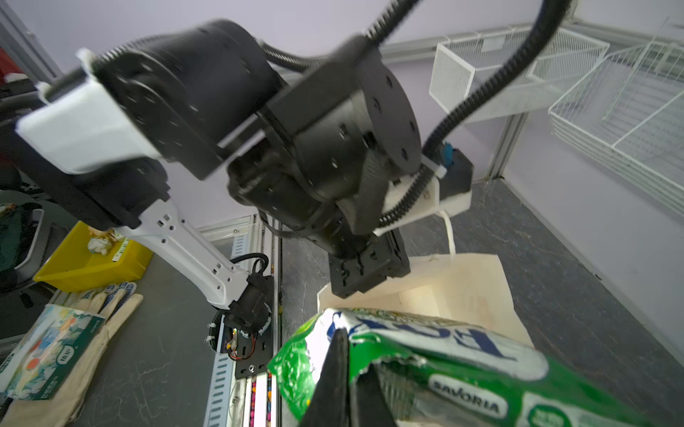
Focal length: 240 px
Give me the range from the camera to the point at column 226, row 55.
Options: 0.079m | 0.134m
0.134m
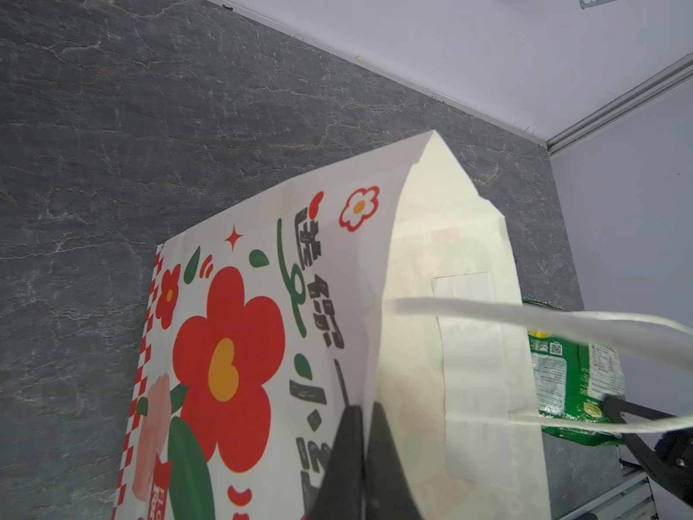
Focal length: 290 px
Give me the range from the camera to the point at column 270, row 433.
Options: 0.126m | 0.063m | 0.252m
0.126m
